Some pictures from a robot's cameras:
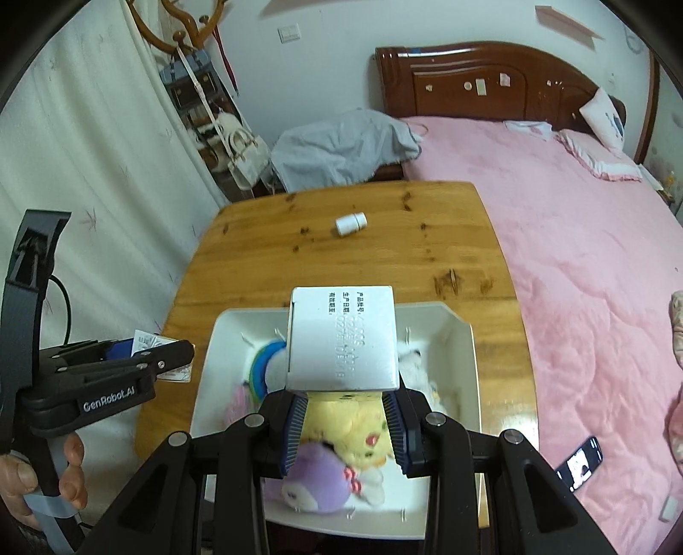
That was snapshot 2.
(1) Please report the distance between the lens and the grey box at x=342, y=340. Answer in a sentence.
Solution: I'd say 8.5 cm.
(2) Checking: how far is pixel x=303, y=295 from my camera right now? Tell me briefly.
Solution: Looks like 8.9 cm.
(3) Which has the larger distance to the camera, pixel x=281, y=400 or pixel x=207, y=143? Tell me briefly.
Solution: pixel x=207, y=143
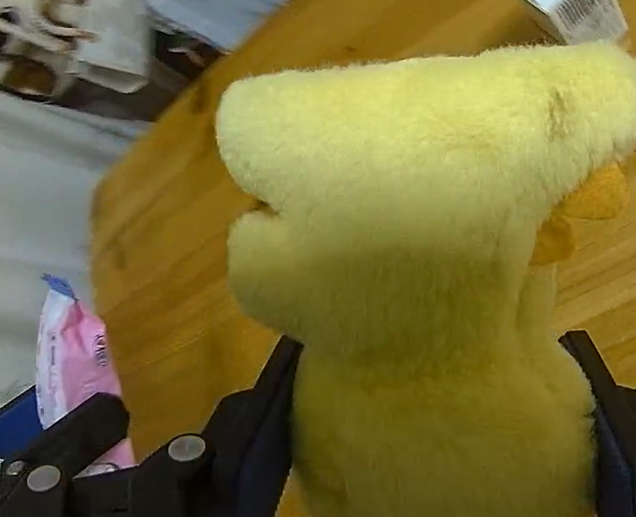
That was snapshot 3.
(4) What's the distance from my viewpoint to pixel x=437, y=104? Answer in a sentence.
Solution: Pixel x=437, y=104 sits about 7.3 cm away.
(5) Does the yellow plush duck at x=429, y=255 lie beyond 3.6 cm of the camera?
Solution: Yes
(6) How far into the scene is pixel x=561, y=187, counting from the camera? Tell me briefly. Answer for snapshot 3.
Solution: 7.3 cm or so.
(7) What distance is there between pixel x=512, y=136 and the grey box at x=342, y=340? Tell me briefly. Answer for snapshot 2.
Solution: About 135.6 cm apart.
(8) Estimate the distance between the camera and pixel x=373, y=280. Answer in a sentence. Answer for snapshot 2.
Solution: I'd estimate 43.4 cm.
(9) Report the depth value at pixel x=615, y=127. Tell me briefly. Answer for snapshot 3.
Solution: About 7.0 cm from the camera.
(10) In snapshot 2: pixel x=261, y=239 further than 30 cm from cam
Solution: Yes
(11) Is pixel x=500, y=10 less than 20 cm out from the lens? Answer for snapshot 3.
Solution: No
